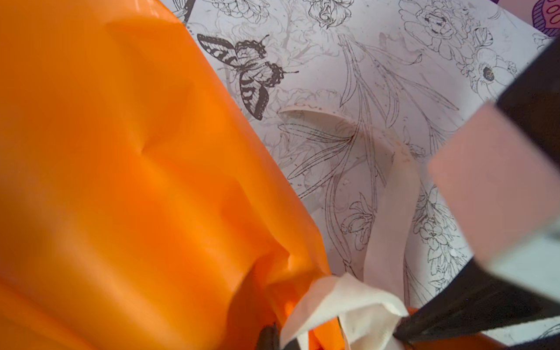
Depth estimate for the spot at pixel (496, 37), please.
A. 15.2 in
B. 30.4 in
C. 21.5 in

A.

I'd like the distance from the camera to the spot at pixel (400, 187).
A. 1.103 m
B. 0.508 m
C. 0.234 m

C.

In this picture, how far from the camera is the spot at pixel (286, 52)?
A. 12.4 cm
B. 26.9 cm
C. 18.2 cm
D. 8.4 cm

B.

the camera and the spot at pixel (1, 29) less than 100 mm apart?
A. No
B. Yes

B.

